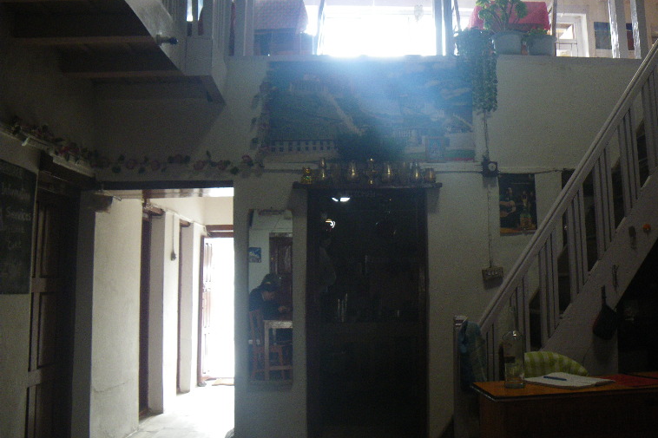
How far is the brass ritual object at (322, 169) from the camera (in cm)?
414.7
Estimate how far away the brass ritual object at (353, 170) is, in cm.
415.1
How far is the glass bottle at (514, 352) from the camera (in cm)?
217.3
